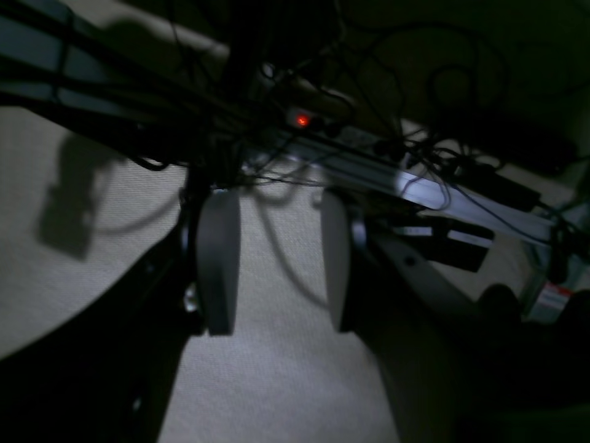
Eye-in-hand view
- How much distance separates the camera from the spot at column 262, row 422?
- roughly 229 mm
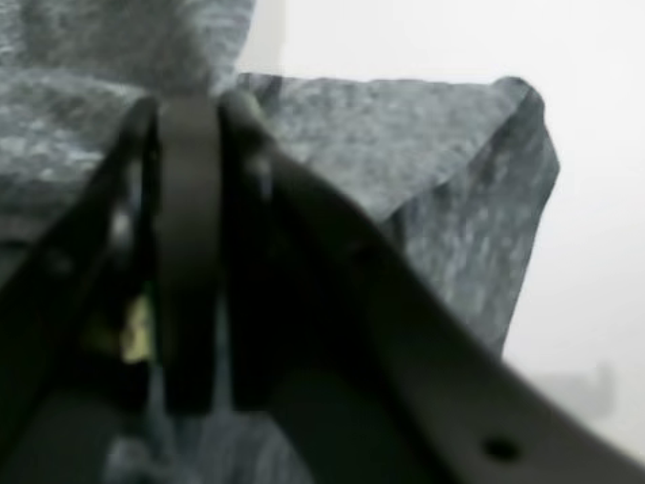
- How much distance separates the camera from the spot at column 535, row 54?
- roughly 280 mm
